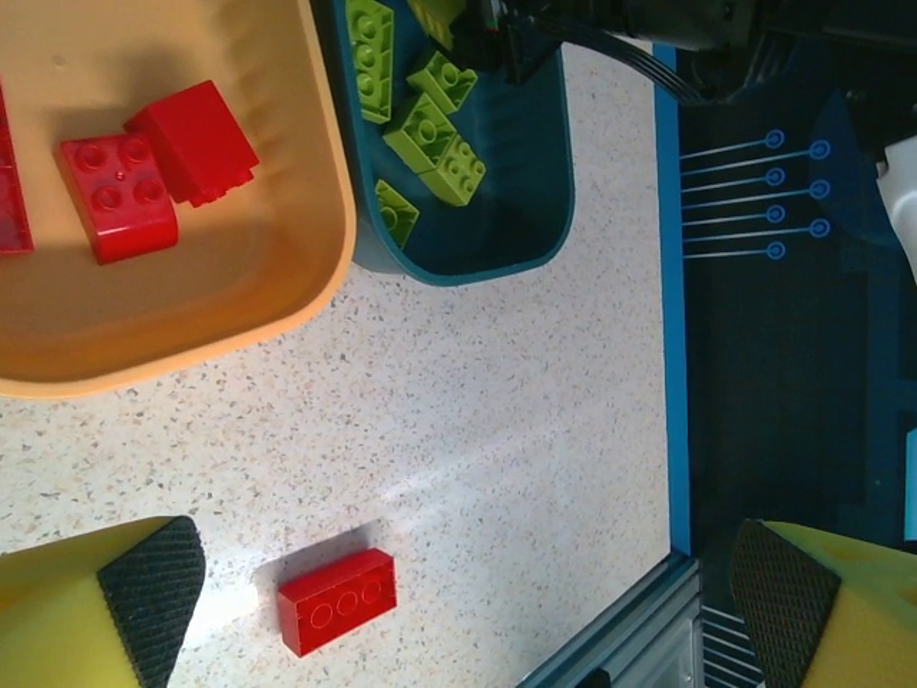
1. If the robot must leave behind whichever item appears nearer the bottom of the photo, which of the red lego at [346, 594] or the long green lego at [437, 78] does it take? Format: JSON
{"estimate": "the long green lego"}
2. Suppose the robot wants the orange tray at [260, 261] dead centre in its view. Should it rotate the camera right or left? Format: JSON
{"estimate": "left"}
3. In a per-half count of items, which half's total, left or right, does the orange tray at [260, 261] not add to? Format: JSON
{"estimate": "right"}
